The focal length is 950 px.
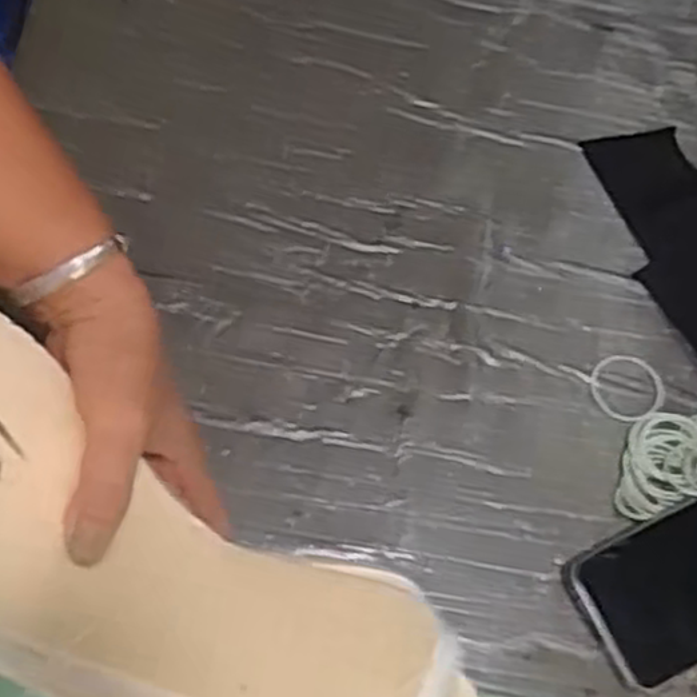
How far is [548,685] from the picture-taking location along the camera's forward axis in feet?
1.67

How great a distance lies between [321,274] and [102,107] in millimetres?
177

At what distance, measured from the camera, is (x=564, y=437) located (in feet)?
1.83

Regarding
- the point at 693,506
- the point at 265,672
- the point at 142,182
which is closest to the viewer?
the point at 265,672

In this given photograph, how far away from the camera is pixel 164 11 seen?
0.63 metres

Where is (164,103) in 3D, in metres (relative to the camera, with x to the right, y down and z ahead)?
(-0.118, -0.157, 0.603)

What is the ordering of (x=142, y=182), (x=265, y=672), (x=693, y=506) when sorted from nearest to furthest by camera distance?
(x=265, y=672) < (x=693, y=506) < (x=142, y=182)

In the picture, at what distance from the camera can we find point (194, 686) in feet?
1.10

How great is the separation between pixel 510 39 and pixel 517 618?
1.229ft

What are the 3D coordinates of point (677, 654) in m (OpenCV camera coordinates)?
(0.173, 0.161, 0.511)

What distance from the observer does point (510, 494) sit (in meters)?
0.54

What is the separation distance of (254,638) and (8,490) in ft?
0.36

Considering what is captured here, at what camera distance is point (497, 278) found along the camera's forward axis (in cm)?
58.8

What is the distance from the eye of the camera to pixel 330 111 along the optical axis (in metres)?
0.62

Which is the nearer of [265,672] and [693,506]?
[265,672]

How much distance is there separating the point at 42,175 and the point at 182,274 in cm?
18.1

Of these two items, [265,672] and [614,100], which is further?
[614,100]

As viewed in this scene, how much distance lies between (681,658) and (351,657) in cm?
26.2

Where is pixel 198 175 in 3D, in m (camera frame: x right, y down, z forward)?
(-0.094, -0.108, 0.591)

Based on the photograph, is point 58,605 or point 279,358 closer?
point 58,605

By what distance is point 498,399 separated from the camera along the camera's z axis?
22.11 inches

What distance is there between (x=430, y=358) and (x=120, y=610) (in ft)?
0.86

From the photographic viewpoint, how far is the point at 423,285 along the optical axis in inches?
22.91
